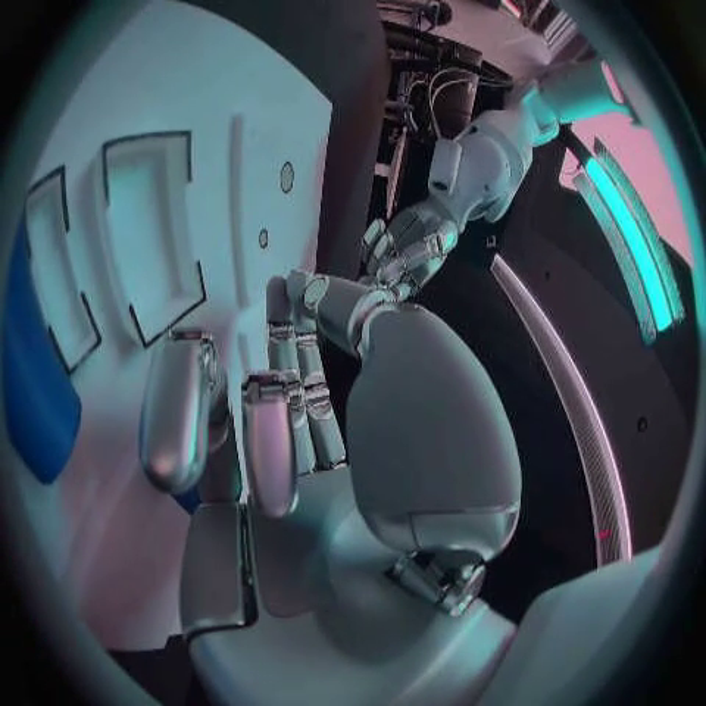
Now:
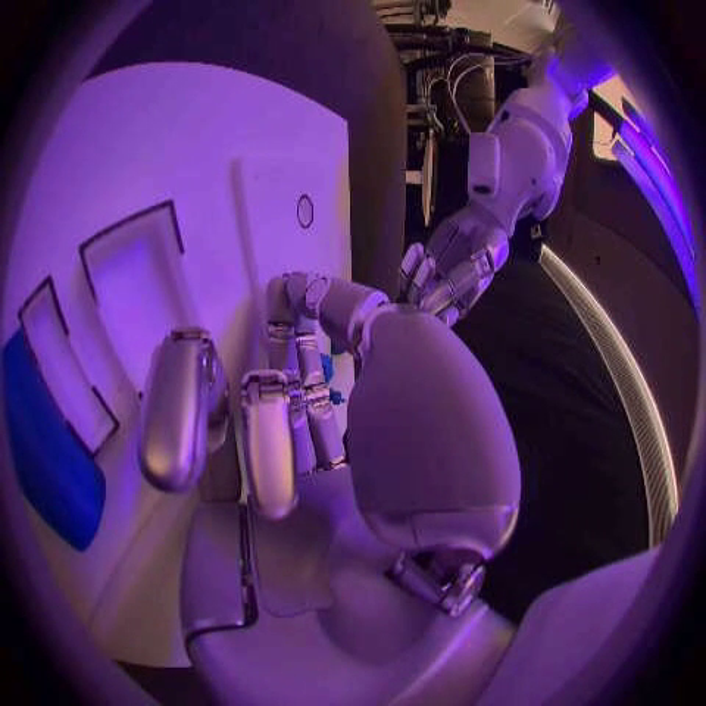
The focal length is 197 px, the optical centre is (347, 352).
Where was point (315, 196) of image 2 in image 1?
[296, 166]
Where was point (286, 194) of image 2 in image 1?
[273, 158]
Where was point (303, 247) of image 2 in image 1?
[281, 209]
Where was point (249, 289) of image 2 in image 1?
[232, 235]
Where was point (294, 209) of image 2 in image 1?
[278, 173]
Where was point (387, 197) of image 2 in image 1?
[356, 182]
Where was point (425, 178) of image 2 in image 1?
[393, 171]
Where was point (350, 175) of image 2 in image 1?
[327, 154]
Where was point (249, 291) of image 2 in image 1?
[232, 238]
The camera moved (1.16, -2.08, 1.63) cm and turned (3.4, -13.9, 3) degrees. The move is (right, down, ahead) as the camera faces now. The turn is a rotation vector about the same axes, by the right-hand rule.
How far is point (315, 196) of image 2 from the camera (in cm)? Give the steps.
Same point in image 1: (296, 166)
Lens distortion: too large to triangulate
Depth ≈ 15.1 cm
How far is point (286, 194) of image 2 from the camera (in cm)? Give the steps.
Same point in image 1: (273, 158)
Lens distortion: too large to triangulate
Depth ≈ 12.1 cm
